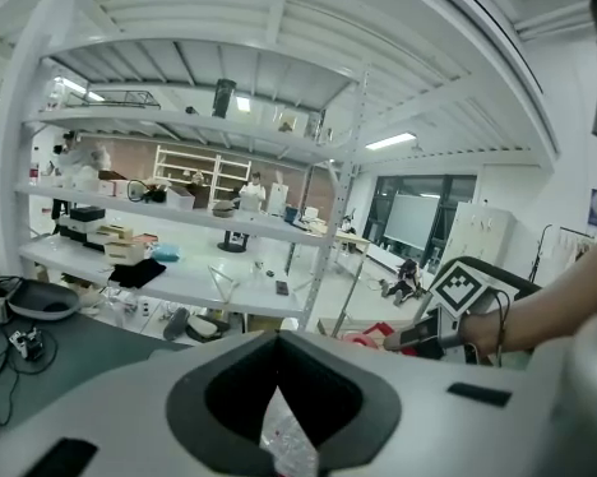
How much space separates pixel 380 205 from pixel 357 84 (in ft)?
17.098

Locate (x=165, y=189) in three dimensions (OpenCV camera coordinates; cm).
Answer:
(-64.4, -24.1, 78.8)

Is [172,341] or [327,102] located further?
[327,102]

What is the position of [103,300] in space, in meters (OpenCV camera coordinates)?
(-1.380, 0.464, 0.946)

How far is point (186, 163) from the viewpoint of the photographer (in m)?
4.859

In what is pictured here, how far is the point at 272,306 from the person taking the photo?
987 millimetres

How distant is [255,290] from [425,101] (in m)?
2.813

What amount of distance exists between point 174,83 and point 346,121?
3108 millimetres

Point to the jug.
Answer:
[286,443]

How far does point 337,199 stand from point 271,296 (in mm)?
652

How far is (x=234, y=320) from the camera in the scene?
1283mm

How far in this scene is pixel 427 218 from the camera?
4.095m

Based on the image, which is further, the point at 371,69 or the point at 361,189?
the point at 361,189

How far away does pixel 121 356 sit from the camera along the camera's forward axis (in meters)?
0.622

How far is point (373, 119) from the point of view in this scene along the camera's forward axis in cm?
294.0

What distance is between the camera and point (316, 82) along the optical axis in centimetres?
90.3

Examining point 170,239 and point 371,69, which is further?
point 170,239

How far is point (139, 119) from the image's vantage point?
1.889 ft
